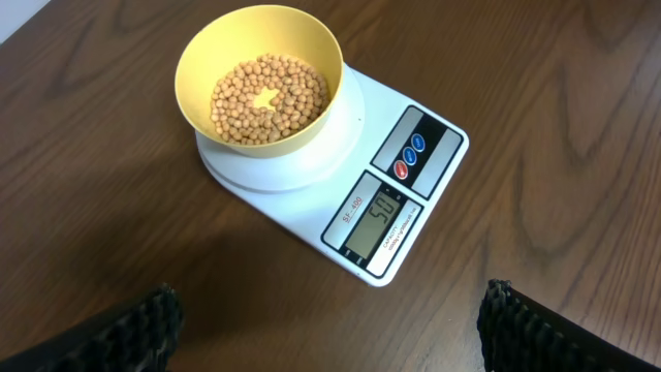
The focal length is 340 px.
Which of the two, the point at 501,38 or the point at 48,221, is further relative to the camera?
the point at 501,38

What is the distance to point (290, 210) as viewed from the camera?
0.26 meters

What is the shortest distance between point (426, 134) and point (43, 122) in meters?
0.36

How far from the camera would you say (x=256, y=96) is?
271 mm

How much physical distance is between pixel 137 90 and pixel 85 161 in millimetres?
85

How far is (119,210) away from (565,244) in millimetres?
372

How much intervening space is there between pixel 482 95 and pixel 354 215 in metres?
0.17

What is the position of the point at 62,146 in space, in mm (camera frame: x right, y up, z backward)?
(-257, 38, -314)

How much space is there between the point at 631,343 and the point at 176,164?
1.263 feet

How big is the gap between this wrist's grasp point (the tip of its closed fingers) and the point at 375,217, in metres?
0.17

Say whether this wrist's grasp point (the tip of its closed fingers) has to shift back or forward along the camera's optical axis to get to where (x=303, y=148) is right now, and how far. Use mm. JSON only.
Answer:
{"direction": "forward", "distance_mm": 156}

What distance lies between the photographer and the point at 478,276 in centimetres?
25.8

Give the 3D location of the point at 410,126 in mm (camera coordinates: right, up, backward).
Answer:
(65, 50, -283)

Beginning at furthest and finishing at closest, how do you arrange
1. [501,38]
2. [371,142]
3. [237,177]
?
[501,38], [371,142], [237,177]

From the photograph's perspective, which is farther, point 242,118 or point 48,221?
point 48,221

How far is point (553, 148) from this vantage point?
0.965 ft

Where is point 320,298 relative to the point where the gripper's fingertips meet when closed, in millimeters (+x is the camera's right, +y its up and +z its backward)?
(-9, -52, -162)

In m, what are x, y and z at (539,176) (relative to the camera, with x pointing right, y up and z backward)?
(0.177, 0.009, -0.285)

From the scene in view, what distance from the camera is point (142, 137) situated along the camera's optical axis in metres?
0.31

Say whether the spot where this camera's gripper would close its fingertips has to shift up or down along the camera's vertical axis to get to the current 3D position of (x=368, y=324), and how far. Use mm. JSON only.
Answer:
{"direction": "down", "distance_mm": 69}

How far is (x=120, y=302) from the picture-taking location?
262 mm

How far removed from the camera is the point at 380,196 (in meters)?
0.26

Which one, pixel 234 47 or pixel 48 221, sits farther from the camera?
pixel 48 221

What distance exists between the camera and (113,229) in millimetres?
283

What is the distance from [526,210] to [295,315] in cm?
20.4

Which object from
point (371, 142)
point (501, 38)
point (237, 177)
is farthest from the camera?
point (501, 38)

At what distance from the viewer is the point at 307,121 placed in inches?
10.04
